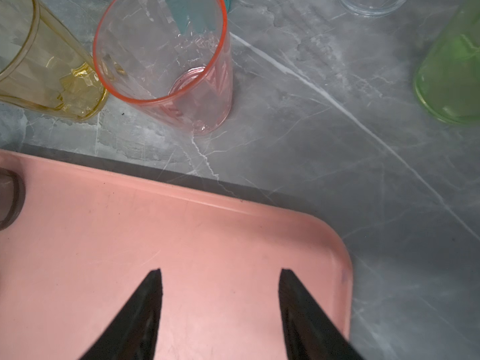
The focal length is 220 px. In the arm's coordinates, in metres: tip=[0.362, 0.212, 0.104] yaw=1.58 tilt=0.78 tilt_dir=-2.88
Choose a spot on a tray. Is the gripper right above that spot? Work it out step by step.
Tray: at (102, 225)
Where the gripper would land: (241, 253)
Gap right in the picture ≈ -0.127 m
Gap up in the picture ≈ 0.020 m
Picture right, in the arm's axes = (cos(yaw), sin(yaw)) = (cos(1.58), sin(1.58)) = (-0.009, 1.000)
Picture up, in the arm's axes = (-sin(yaw), cos(yaw)) = (-1.000, -0.009)
Move = gap right * picture right + gap up * picture up = -0.127 * (-0.009, 1.000) + 0.020 * (-1.000, -0.009) = (-0.019, -0.127) m
Goal = tip + move = (0.362, 0.212) + (-0.019, -0.127) = (0.343, 0.085) m
Distance to move = sqrt((-0.019)^2 + (-0.127)^2) = 0.128 m
Lined up (within 0.02 m)? 0.128 >= 0.02, so no
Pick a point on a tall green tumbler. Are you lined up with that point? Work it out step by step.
Tall green tumbler: at (469, 77)
Where the gripper would land: (241, 253)
Gap right in the picture ≈ 0.140 m
Gap up in the picture ≈ 0.096 m
Picture right, in the arm's axes = (cos(yaw), sin(yaw)) = (cos(1.58), sin(1.58)) = (-0.009, 1.000)
Picture up, in the arm's axes = (-sin(yaw), cos(yaw)) = (-1.000, -0.009)
Move = gap right * picture right + gap up * picture up = 0.140 * (-0.009, 1.000) + 0.096 * (-1.000, -0.009) = (-0.097, 0.139) m
Goal = tip + move = (0.362, 0.212) + (-0.097, 0.139) = (0.265, 0.351) m
Distance to move = sqrt((-0.097)^2 + 0.139^2) = 0.169 m
Lined up (within 0.02 m)? 0.169 >= 0.02, so no
